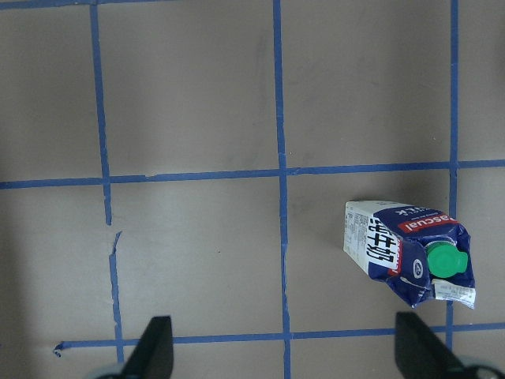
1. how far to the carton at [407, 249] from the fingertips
about 233 mm
